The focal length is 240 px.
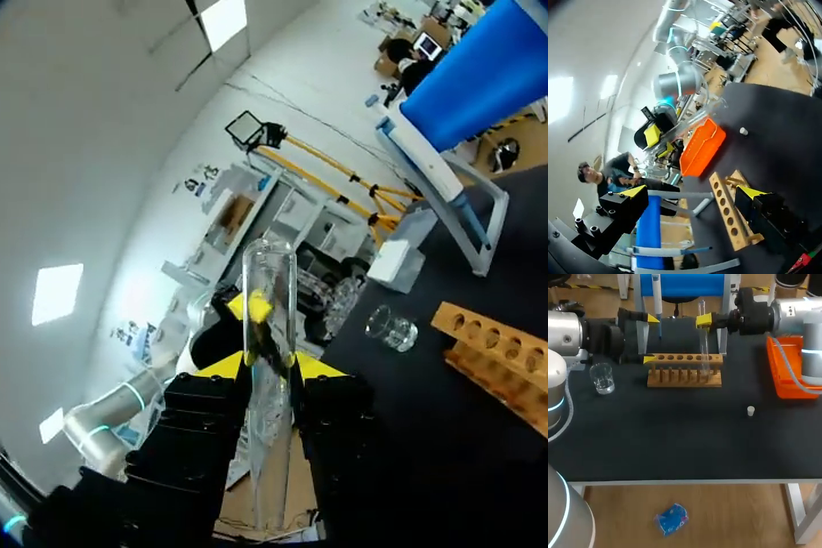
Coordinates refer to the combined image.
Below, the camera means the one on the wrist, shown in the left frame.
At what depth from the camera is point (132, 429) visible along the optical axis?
2.228 m

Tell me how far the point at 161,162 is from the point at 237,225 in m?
1.314

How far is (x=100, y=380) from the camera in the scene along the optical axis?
2611mm

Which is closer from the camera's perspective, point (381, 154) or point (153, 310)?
point (381, 154)

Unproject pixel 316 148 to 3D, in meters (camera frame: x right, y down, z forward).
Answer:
(0.445, -1.281, 2.217)

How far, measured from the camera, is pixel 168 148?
2.188 meters

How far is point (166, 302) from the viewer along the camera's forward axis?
2.432 meters

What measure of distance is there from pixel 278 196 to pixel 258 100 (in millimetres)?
1188

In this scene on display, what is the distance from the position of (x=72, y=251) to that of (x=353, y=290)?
236.9 centimetres

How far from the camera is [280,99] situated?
7.113 feet

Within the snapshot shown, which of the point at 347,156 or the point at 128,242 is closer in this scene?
the point at 347,156

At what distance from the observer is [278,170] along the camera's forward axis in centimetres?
175.0

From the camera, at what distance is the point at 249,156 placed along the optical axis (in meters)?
2.127

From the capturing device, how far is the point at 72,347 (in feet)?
7.013

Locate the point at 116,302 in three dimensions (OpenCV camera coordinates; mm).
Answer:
(-1900, 367, 2467)

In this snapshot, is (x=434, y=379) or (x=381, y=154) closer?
(x=434, y=379)

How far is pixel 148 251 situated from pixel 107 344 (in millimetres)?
1461
